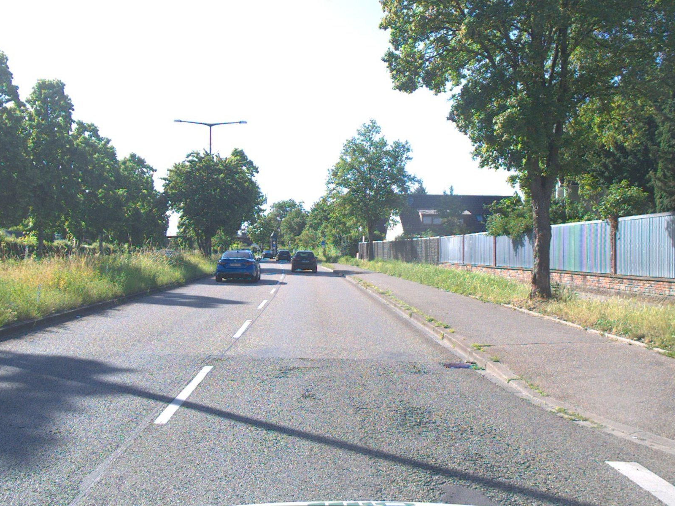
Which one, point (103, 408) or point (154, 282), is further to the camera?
point (154, 282)

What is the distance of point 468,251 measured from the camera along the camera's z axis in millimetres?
38203

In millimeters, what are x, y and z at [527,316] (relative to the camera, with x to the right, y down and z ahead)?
(4111, 1317, 14858)

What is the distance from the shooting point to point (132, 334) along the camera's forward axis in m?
12.3

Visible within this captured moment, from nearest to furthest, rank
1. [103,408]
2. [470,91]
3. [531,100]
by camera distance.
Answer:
1. [103,408]
2. [531,100]
3. [470,91]

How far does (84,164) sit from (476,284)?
4531 cm

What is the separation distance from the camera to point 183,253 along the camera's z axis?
118 ft

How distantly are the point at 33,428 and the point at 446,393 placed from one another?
429cm

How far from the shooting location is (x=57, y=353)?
32.4ft

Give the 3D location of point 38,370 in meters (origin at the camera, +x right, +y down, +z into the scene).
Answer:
(-3.83, 1.43, 8.68)

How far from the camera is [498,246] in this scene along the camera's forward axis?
32.2 metres

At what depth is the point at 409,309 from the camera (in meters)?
17.4

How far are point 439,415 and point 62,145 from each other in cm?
5645

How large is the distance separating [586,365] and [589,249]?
47.0 ft

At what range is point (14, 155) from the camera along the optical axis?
44238 millimetres

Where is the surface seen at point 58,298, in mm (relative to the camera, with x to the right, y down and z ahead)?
(-6007, 932, 14545)

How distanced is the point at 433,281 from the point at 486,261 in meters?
7.70

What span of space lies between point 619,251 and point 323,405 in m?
15.6

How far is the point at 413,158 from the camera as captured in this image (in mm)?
59557

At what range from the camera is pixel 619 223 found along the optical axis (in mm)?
20058

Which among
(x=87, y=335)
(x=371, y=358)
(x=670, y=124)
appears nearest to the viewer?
(x=371, y=358)

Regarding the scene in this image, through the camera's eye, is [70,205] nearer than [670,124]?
No

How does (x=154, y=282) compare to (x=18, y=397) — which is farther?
(x=154, y=282)
